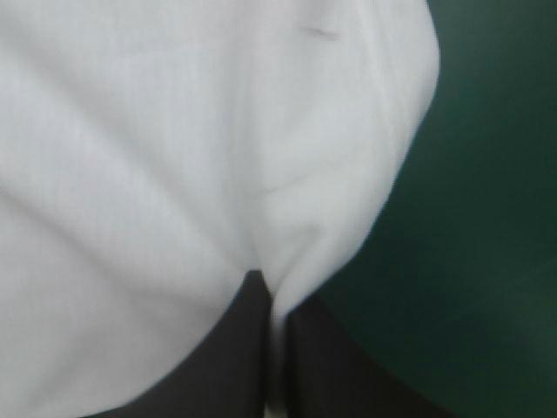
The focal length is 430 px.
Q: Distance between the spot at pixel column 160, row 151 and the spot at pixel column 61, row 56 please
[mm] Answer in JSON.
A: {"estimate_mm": 40}
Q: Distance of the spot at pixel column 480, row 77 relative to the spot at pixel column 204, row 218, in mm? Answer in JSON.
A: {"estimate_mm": 95}
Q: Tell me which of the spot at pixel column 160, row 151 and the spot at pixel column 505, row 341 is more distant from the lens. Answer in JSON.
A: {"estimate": "spot at pixel column 505, row 341"}
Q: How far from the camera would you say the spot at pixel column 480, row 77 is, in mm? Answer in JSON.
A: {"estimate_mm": 131}
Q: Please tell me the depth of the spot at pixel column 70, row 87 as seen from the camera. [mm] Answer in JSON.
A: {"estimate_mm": 131}
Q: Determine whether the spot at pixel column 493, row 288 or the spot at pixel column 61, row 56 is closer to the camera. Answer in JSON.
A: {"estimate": "spot at pixel column 61, row 56"}
